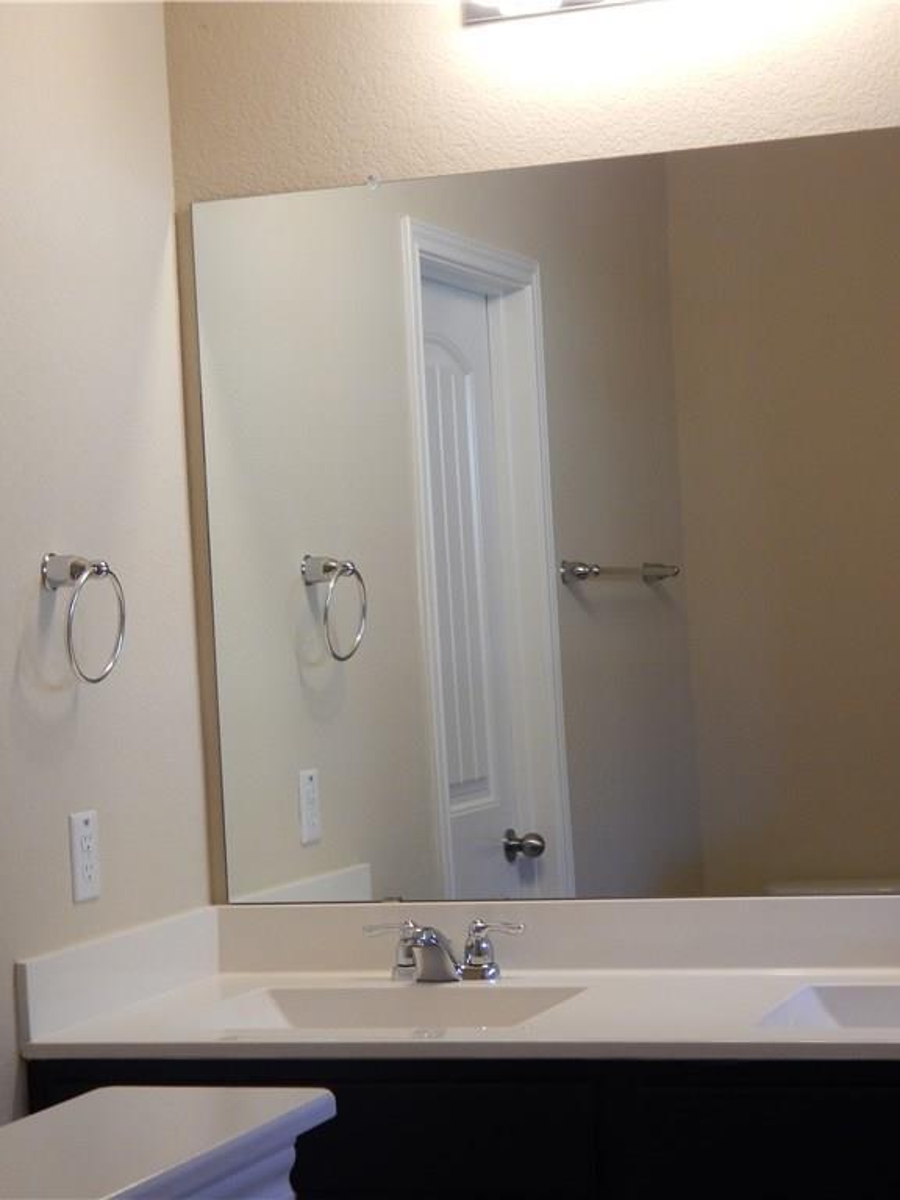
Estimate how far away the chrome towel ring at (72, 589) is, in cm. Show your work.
Edges: (50, 552), (98, 685)
Physical span ≈ 18.2 cm
Span in the image = √((98 - 50)² + (685 - 552)²) = 141 px
Focal length ≈ 2500 px
Depth = focal length × physical span / span in the image = 2500 × 18.2 / 141 = 322.7 cm
